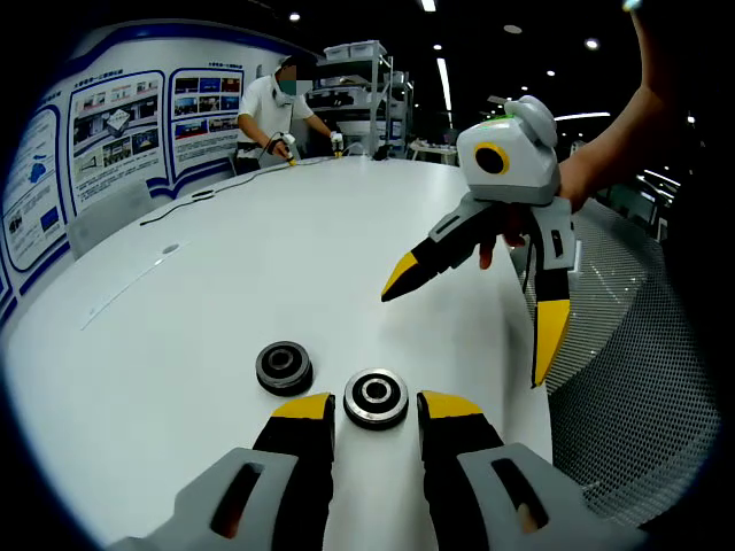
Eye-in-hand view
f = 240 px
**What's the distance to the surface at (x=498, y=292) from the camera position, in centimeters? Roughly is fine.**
27 centimeters or so.

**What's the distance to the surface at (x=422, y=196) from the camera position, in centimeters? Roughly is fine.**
63 centimeters or so.

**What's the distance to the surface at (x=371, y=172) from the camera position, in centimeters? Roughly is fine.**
95 centimeters or so.

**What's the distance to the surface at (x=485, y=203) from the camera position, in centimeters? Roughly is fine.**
19 centimeters or so.

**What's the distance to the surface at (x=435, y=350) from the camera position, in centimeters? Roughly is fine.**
20 centimeters or so.

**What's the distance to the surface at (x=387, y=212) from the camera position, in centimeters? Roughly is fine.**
49 centimeters or so.

